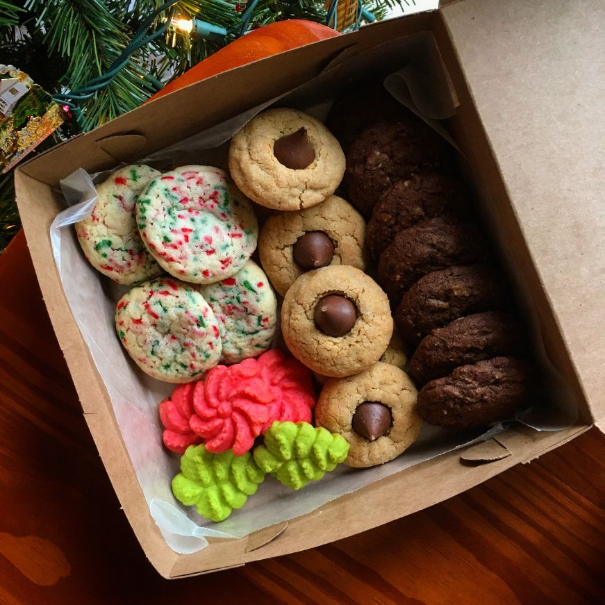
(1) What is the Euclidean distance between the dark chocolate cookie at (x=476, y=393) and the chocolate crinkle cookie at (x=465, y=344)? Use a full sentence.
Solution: The 3D distance between the dark chocolate cookie at (x=476, y=393) and the chocolate crinkle cookie at (x=465, y=344) comes to 25mm.
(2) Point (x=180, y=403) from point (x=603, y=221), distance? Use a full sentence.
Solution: Between point (x=180, y=403) and point (x=603, y=221), the distance is 243mm.
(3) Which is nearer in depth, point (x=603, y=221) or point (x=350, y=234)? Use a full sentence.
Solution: Between point (x=603, y=221) and point (x=350, y=234), the one that comes first in depth is point (x=603, y=221).
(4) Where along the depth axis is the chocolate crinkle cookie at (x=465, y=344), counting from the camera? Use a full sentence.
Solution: Relative to the camera, the chocolate crinkle cookie at (x=465, y=344) sits at a depth of 427mm.
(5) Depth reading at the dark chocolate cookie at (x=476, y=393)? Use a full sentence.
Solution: From where the picture was taken, the dark chocolate cookie at (x=476, y=393) is about 424mm away.
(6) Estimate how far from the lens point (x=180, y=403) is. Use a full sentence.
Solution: The camera's distance to point (x=180, y=403) comes out to 470mm.
